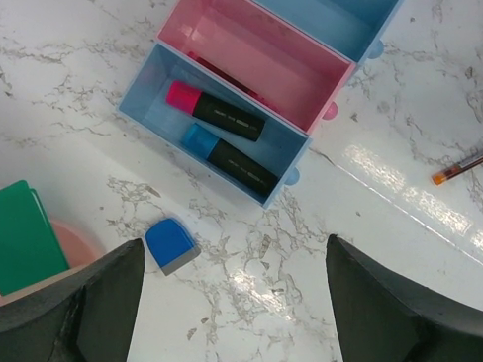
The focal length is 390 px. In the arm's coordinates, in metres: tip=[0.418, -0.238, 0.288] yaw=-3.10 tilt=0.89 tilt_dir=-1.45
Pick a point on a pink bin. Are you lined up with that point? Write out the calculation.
Pink bin: pixel (293, 76)
Where the gripper would land if it went straight down: (262, 216)
Offset right in the image ≈ 0.034 m
Offset up in the image ≈ 0.149 m
Image right, in the arm's axes = (cos(yaw), sin(yaw)) = (cos(-3.10), sin(-3.10)) = (-0.999, -0.042)
Image up, in the arm's axes = (-sin(yaw), cos(yaw)) = (0.042, -0.999)
Move = offset right * image right + offset up * image up = 0.034 * (-0.999, -0.042) + 0.149 * (0.042, -0.999) = (-0.028, -0.150) m
Target = tip + move = (0.418, -0.238) + (-0.028, -0.150) = (0.390, -0.388) m
Distance to move = sqrt((-0.028)^2 + (-0.150)^2) = 0.153 m
Lined up (within 0.02 m)? 0.153 >= 0.02, so no
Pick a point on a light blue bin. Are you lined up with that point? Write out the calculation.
Light blue bin: pixel (282, 145)
Where the gripper would land if it went straight down: (262, 216)
Offset right in the image ≈ 0.022 m
Offset up in the image ≈ 0.076 m
Image right, in the arm's axes = (cos(yaw), sin(yaw)) = (cos(-3.10), sin(-3.10)) = (-0.999, -0.042)
Image up, in the arm's axes = (-sin(yaw), cos(yaw)) = (0.042, -0.999)
Move = offset right * image right + offset up * image up = 0.022 * (-0.999, -0.042) + 0.076 * (0.042, -0.999) = (-0.019, -0.077) m
Target = tip + move = (0.418, -0.238) + (-0.019, -0.077) = (0.399, -0.315) m
Distance to move = sqrt((-0.019)^2 + (-0.077)^2) = 0.079 m
Lined up (within 0.02 m)? 0.079 >= 0.02, so no
